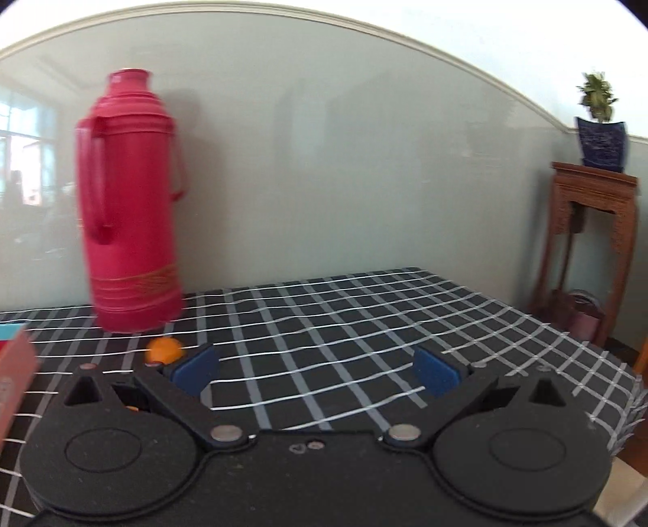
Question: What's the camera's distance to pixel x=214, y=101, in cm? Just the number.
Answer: 43.3

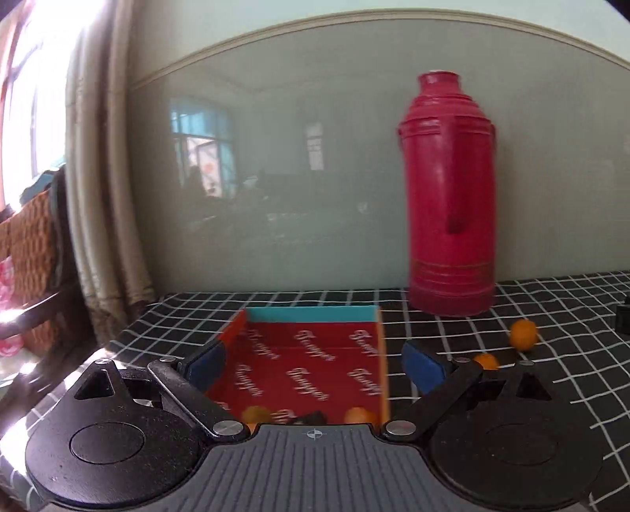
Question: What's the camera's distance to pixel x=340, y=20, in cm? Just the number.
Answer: 41.4

